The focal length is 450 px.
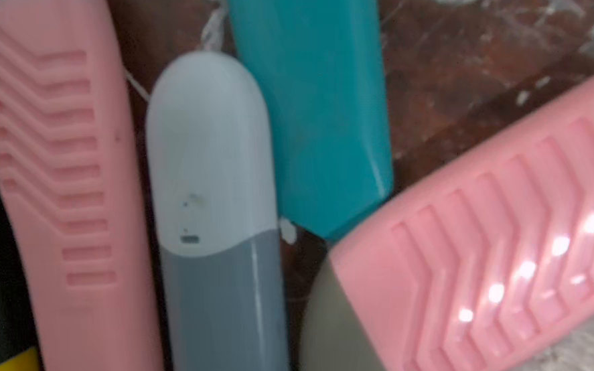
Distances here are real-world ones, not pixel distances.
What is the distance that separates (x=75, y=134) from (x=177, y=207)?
1.04 inches

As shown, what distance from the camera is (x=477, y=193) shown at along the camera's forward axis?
7.6 centimetres

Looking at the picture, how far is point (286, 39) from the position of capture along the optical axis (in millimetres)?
86

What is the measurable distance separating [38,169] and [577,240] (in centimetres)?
10.0

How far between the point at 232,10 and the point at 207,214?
0.04m

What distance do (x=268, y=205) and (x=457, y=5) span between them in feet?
0.16

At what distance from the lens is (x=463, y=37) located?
0.295ft

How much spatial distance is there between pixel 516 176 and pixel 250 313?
50 mm

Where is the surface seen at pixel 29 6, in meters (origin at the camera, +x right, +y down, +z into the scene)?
(-0.052, -0.032, 0.090)

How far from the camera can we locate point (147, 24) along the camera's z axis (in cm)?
10.2

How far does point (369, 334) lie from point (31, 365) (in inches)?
3.20

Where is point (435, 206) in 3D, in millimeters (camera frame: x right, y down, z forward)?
(23, 4, 77)

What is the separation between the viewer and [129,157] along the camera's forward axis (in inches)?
3.65

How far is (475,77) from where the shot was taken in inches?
3.52

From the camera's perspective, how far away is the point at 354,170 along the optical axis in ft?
0.28

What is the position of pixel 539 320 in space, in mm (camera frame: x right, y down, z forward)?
(40, 21, 74)

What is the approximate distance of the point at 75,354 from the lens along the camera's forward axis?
0.09m

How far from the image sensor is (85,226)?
90 millimetres
